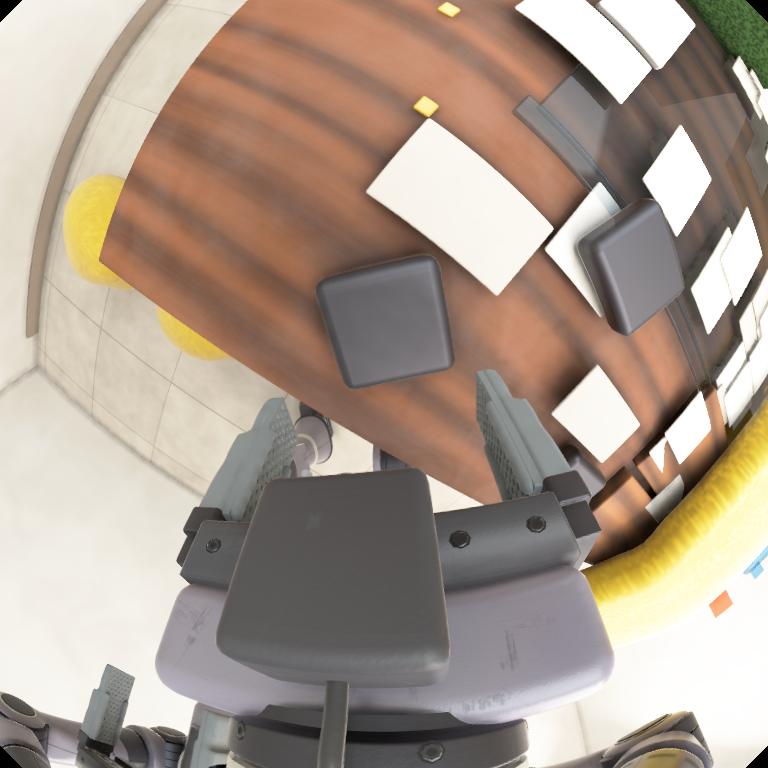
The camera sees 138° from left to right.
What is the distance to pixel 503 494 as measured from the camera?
0.358 feet

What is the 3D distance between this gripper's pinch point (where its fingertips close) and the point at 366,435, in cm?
9.9

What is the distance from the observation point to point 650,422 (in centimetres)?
25.0

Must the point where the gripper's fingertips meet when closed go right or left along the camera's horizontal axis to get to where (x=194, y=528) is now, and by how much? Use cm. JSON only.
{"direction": "left", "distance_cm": 5.9}

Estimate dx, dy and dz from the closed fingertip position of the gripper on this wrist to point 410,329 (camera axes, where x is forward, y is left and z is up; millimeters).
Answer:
(26, -17, 44)

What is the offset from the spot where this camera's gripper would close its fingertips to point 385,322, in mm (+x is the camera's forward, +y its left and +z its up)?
(24, -2, 47)

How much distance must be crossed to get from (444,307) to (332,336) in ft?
0.224

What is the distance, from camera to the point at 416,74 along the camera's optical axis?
0.423 ft

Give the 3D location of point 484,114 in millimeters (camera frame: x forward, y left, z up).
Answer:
(141, -63, 168)

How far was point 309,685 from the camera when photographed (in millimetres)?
36

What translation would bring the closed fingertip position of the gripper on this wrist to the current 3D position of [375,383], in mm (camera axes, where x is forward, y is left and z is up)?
(44, 4, 12)

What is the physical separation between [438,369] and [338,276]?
0.083 m

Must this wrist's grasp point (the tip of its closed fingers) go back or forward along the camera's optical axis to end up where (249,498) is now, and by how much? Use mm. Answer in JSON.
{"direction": "back", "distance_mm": 58}

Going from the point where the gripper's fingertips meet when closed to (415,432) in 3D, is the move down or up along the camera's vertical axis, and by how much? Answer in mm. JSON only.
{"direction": "down", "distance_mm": 27}

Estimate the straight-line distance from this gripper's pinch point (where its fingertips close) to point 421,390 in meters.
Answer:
0.080

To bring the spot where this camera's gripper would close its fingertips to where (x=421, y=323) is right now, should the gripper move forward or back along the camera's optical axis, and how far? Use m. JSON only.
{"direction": "forward", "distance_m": 0.024}

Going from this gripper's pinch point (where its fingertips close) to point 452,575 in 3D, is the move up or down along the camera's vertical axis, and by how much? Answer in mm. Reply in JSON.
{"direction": "down", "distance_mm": 26}

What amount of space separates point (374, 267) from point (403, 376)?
69 millimetres

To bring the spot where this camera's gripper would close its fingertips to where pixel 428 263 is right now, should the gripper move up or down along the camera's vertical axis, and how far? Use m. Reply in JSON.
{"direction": "up", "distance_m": 0.079}

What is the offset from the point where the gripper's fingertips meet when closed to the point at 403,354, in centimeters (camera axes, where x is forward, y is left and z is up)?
(3.3, -1.3, 3.0)
